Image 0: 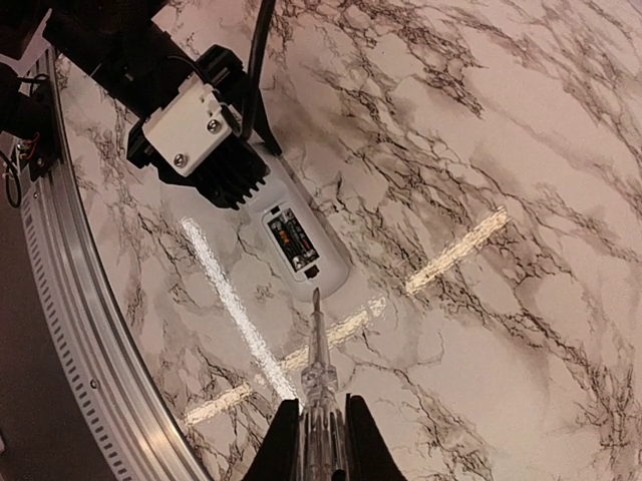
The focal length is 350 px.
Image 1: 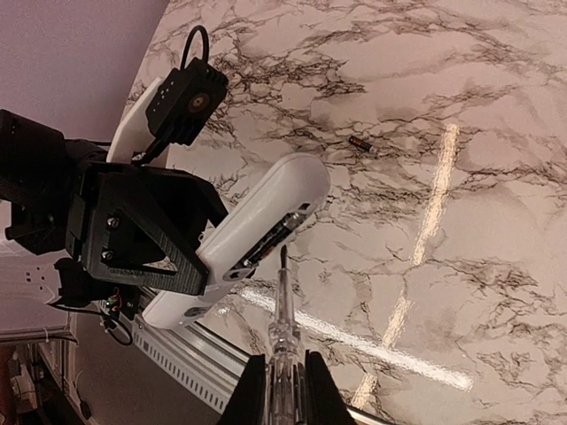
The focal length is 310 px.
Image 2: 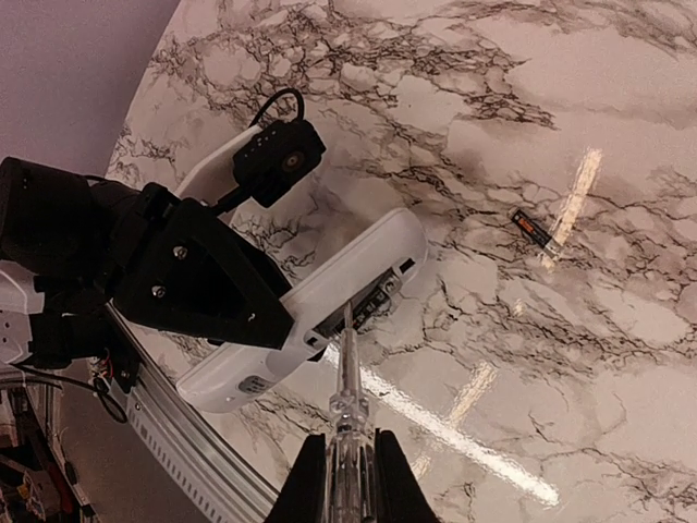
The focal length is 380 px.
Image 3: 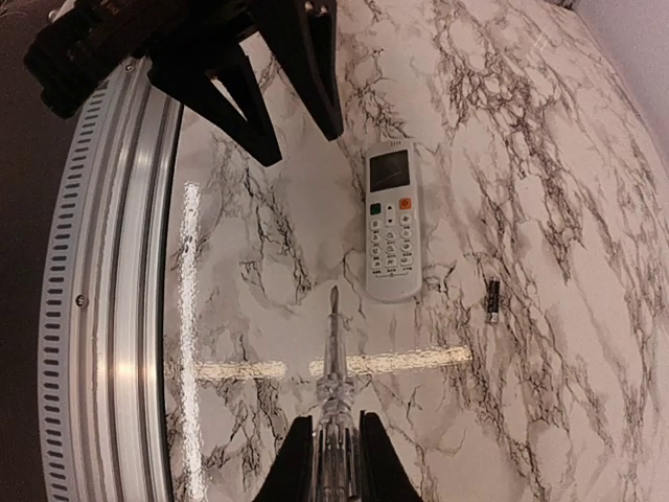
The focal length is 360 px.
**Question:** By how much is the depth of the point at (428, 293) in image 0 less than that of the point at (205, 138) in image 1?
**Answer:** 232 mm

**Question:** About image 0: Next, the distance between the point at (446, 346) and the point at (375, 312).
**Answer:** 61 mm

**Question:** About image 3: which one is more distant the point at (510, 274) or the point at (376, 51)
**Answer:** the point at (376, 51)

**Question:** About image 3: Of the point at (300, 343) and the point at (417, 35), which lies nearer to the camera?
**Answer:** the point at (300, 343)

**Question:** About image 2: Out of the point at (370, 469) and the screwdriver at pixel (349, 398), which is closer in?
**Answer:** the point at (370, 469)

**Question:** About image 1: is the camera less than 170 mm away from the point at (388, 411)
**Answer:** no

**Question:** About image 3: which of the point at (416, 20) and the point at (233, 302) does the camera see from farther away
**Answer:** the point at (416, 20)

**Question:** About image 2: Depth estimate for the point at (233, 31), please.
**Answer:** 376 mm

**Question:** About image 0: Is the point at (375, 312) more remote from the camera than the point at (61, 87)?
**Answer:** no

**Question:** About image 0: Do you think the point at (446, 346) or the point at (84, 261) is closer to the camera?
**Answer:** the point at (446, 346)

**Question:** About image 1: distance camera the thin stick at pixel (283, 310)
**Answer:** 114 mm

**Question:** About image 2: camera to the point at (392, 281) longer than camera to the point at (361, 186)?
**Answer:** no

